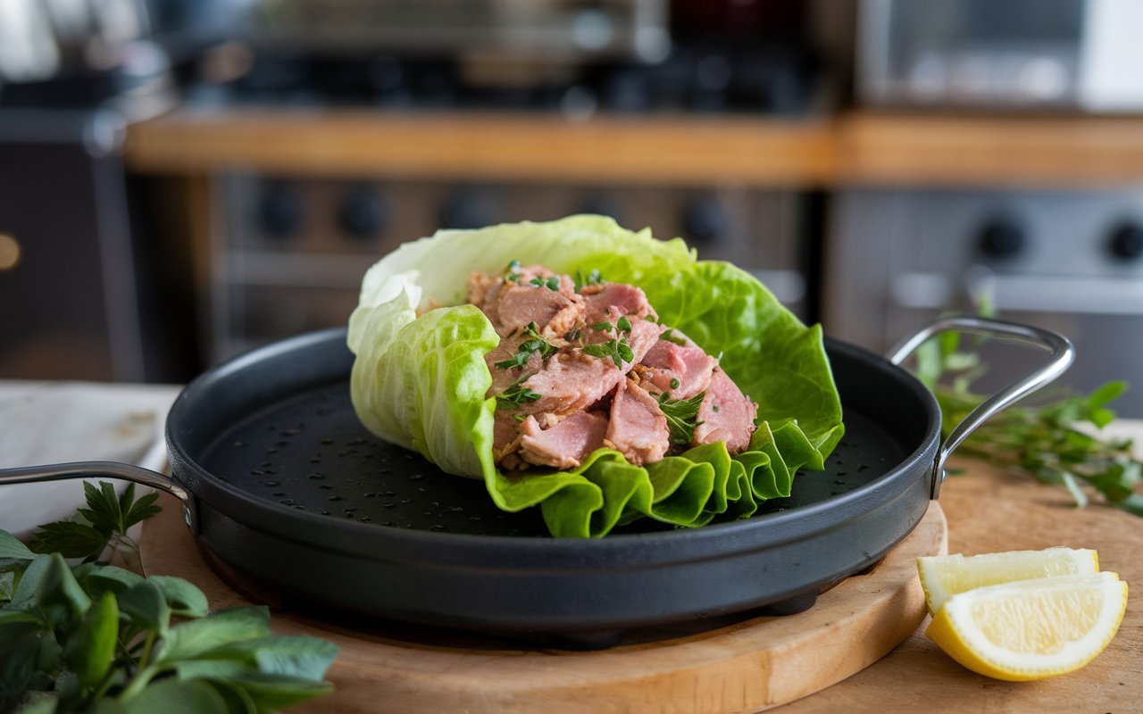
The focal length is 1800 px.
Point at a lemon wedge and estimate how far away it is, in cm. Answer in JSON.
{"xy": [1032, 625], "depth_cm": 56.6}
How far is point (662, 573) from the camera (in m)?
0.541
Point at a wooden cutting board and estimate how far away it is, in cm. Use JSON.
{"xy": [599, 674], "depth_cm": 54.6}
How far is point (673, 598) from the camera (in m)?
0.544
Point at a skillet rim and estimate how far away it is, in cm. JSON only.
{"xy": [526, 550], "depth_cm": 53.2}
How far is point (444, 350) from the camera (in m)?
0.605
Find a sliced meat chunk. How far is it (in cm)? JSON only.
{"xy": [571, 384], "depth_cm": 60.3}
